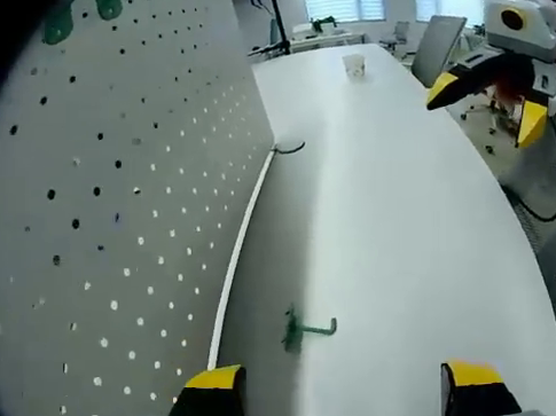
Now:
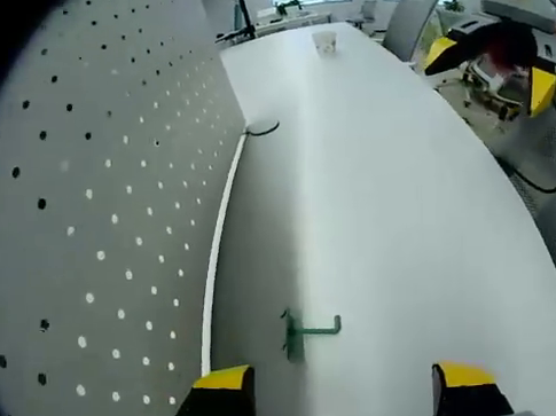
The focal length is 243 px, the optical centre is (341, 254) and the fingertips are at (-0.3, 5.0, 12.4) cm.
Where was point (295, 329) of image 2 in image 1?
[296, 326]
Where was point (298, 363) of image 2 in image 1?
[295, 357]
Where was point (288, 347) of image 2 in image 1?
[286, 342]
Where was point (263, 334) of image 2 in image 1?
[267, 328]
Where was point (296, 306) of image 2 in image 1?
[299, 306]
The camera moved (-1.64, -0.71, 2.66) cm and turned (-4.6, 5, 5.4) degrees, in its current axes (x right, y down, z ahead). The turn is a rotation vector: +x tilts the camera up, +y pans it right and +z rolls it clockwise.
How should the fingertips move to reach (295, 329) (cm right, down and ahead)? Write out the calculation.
In image 1: (296, 326)
Lens distortion: small
Corrected for the turn = (296, 326) rotated by (4.6, -5, -5.4) degrees = (281, 311)
Parallax in y = 311 − 329 = -18 px
Pixels from centre = 311 − 254 = 57 px
Depth = (focal length × move down − pixels from centre × move ahead) / parallax = (243 × (-0.71) − 57 × 2.66) / (-18) = (-172.53 − 151.62) / (-18) = -324.15 / (-18) = 18.0 cm
Right of the camera ≈ -3.6 cm
Down from the camera ≈ 5.9 cm
From the fingertips = (right, down, depth) − fingertips = (-3.6, 5.9, 18.0) − (-0.3, 5.0, 12.4) = (-3.3, 0.9, 5.6) cm
Between the fingers? no
